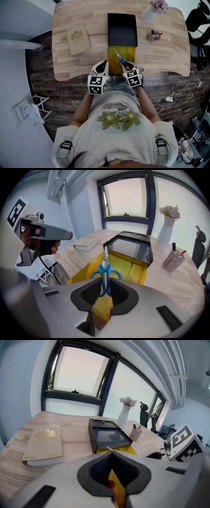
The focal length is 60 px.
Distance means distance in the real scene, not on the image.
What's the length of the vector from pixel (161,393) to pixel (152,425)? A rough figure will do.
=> About 55 inches
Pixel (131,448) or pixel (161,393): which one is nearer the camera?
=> Pixel (131,448)
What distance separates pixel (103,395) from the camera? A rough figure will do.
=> About 36 inches
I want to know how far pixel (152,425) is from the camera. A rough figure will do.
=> About 50 inches
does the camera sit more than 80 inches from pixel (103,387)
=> Nope
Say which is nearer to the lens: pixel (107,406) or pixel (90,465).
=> Pixel (90,465)
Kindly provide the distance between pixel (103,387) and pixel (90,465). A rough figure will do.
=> About 40 inches
